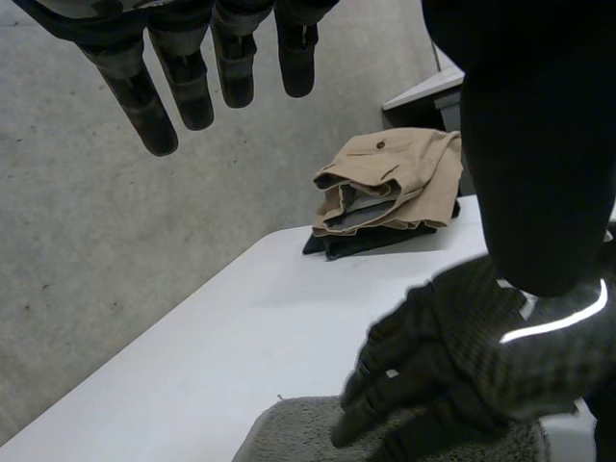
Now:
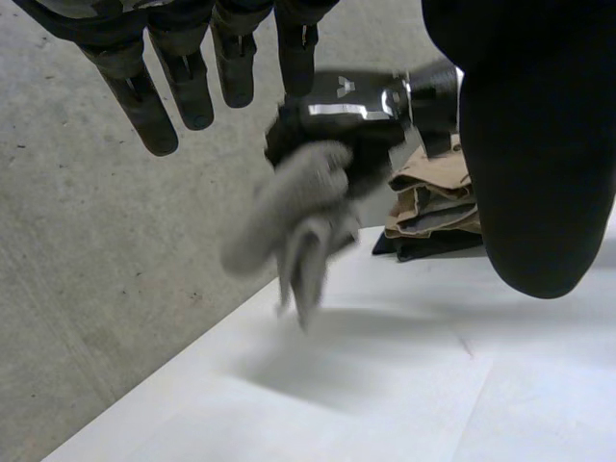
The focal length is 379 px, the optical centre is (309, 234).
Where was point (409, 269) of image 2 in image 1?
[338, 266]
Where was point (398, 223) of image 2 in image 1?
[325, 222]
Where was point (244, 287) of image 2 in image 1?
[172, 293]
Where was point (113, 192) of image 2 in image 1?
[10, 196]
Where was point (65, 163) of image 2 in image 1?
out of view
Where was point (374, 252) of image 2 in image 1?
[305, 252]
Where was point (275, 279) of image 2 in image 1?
[206, 283]
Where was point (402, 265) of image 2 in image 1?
[331, 263]
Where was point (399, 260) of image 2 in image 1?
[328, 258]
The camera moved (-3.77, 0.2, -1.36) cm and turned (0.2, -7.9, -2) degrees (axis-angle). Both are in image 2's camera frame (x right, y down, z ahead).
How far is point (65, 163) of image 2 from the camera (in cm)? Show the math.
Match in image 1: out of view, so can't triangulate
Depth ~ 60.7 cm
